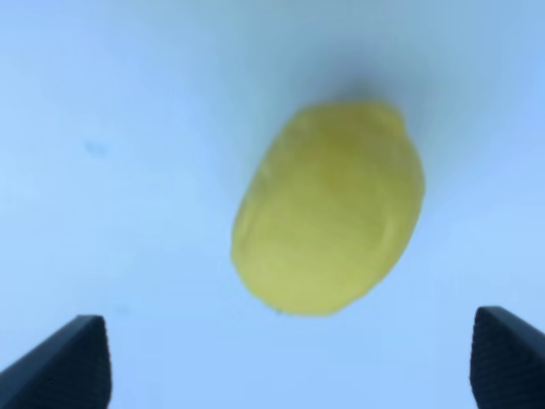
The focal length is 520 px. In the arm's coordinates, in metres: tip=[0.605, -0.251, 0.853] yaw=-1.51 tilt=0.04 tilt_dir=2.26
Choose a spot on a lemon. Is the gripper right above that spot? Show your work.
Lemon: at (326, 219)
Where the gripper would land: (281, 204)
Gap right in the picture ≈ 0.016 m
Gap up in the picture ≈ -0.003 m
Picture right, in the arm's axes = (cos(yaw), sin(yaw)) = (cos(-1.51), sin(-1.51)) = (0.061, -0.998)
Picture up, in the arm's axes = (-sin(yaw), cos(yaw)) = (0.998, 0.061)
Move = gap right × picture right + gap up × picture up = 0.016 × (0.061, -0.998) + (-0.003) × (0.998, 0.061) = (-0.002, -0.016) m
New position = tip + move = (0.605, -0.251) + (-0.002, -0.016) = (0.603, -0.267) m
Distance to move = √((-0.002)² + (-0.016)²) = 0.016 m
Lined up (within 0.02 m)? 0.016 < 0.02, so yes
